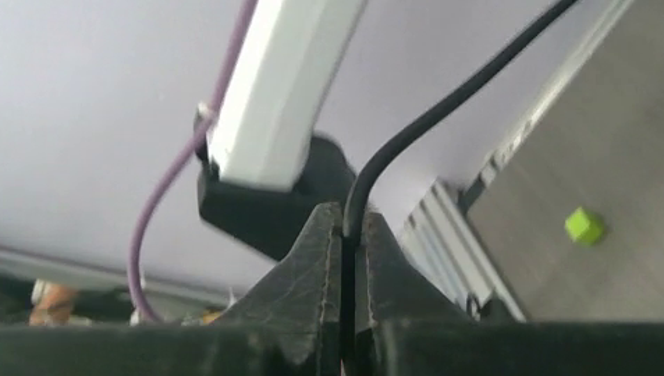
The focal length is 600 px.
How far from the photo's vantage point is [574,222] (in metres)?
0.628

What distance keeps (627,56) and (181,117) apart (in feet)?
1.702

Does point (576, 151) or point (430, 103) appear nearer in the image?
point (576, 151)

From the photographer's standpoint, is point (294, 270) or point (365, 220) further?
point (365, 220)

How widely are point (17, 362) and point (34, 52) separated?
0.682 meters

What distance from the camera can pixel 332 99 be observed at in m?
0.758

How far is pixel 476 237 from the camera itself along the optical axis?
789mm

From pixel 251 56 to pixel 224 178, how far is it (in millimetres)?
81

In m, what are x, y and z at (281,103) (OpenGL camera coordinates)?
(-0.028, 0.048, -0.339)

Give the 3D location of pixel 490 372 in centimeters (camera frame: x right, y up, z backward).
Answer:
(0.9, -1.0, -3.3)

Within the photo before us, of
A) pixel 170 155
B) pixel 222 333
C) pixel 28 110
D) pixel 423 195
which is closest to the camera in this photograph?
pixel 222 333

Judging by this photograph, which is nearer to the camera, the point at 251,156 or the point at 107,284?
the point at 251,156

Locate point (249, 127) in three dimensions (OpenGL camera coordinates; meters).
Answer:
(-0.046, 0.035, -0.346)

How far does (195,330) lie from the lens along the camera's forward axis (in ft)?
0.117

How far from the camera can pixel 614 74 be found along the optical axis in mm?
660

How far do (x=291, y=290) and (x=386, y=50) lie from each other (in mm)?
671

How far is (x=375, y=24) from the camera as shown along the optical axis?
70.7 centimetres

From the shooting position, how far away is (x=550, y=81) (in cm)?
77.1

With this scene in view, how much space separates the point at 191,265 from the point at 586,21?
2.092ft

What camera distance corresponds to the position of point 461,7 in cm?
71.9

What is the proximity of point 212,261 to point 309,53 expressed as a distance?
602 mm

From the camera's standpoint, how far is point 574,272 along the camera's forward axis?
2.106 feet

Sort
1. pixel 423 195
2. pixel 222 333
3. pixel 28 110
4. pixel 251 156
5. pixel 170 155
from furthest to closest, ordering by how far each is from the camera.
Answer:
pixel 423 195, pixel 170 155, pixel 28 110, pixel 251 156, pixel 222 333
